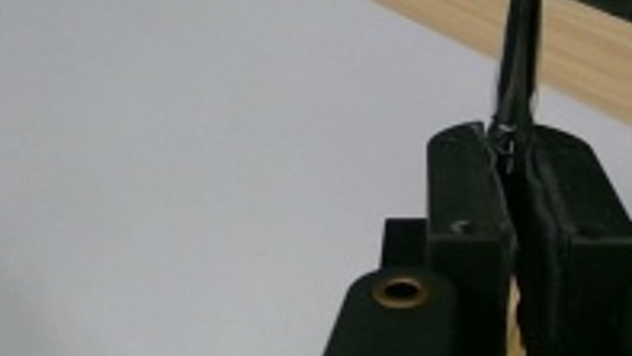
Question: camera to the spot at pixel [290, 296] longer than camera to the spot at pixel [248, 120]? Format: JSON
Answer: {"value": false}

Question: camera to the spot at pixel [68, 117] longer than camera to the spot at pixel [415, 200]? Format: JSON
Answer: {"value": true}

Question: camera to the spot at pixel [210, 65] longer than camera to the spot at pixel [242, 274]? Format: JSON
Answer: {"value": true}

